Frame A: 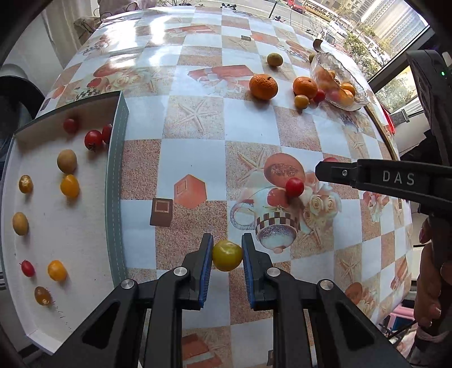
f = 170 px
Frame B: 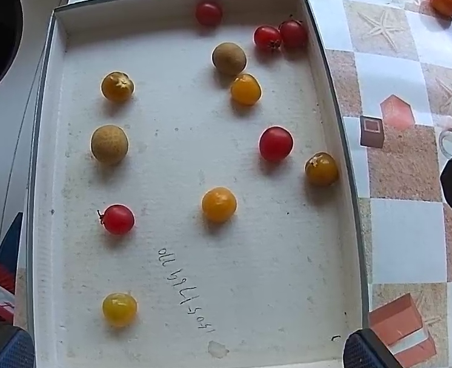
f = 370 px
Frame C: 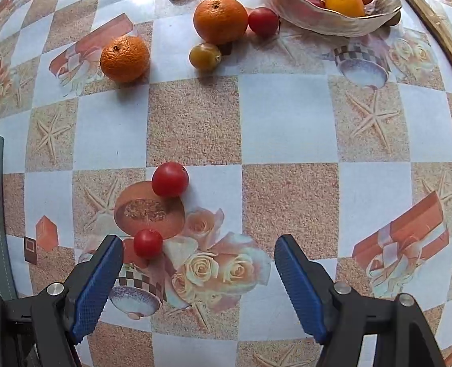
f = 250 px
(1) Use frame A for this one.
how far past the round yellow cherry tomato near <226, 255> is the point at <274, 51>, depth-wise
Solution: About 13.4 centimeters
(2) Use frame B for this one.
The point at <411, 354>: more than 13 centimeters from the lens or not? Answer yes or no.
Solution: Yes
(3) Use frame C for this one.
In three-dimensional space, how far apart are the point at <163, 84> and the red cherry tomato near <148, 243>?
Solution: About 11.3 centimeters
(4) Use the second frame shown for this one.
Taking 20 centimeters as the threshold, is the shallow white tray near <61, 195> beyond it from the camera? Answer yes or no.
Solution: Yes
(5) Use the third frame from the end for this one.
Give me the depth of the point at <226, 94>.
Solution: About 19.4 centimeters
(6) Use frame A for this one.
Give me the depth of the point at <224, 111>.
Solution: About 18.7 centimeters
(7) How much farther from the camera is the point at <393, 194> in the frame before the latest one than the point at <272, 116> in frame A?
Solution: 6.4 centimeters
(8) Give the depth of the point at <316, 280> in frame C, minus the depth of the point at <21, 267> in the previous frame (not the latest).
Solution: -16.6 centimeters
